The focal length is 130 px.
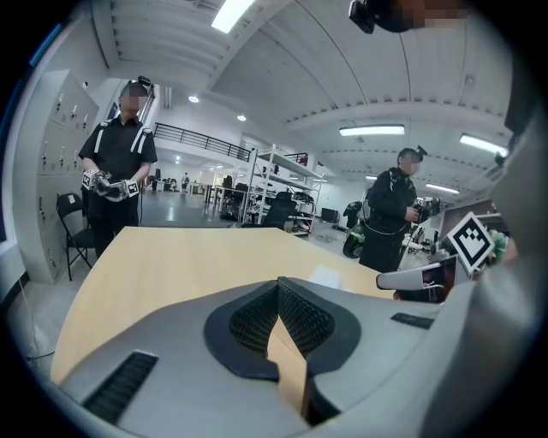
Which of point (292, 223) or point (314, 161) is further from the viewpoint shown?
point (314, 161)

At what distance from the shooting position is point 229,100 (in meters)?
1.80

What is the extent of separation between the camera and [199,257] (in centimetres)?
40.9

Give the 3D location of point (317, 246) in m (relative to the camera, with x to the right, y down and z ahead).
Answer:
(0.265, 0.189, 0.780)

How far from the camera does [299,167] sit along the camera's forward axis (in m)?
2.90

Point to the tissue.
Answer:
(325, 276)

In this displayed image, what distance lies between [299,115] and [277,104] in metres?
0.51

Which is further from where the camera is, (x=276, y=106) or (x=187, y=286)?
(x=276, y=106)

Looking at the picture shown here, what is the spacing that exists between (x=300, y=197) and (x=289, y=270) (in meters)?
2.91

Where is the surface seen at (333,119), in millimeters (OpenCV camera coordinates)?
(1081, -1811, 1938)

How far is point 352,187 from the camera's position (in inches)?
176.02

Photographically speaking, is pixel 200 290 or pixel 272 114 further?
pixel 272 114

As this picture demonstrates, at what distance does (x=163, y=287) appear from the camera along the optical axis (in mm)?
232

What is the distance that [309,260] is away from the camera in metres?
0.58

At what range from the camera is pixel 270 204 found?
8.380 feet

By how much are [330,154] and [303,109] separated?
2.13 m

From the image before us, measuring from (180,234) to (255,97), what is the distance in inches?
109.02

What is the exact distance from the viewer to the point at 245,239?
0.68 metres
